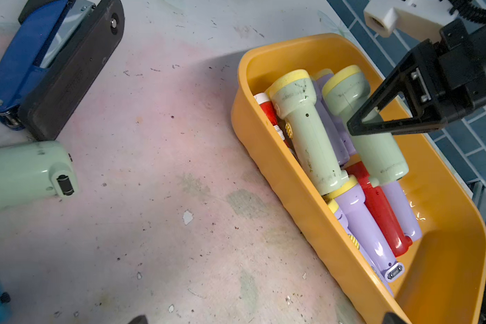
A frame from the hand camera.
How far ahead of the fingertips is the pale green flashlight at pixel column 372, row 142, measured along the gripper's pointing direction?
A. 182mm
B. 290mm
A
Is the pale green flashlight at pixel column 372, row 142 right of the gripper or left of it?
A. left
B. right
B
